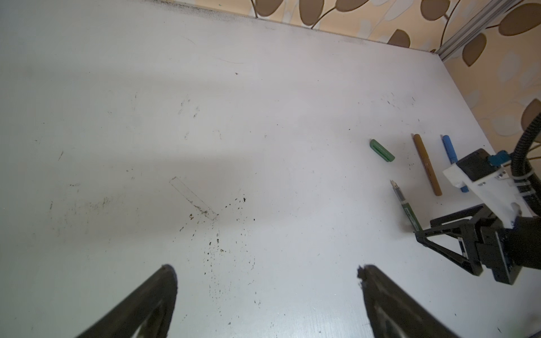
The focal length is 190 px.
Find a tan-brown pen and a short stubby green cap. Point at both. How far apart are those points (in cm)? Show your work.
Tan-brown pen: at (425, 163), depth ≈ 42.8 cm
Short stubby green cap: at (382, 151), depth ≈ 40.0 cm
Gap in the image plane ≈ 11.8 cm
Depth gap = 42.8 - 40.0 = 2.8 cm
Total distance = √(gap in the image plane² + depth gap²) = √(11.8² + 2.8²) = 12.1 cm
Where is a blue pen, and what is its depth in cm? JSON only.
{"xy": [449, 149], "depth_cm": 46.4}
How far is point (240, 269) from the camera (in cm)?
26.2
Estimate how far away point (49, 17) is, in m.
0.324
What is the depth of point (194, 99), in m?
0.339
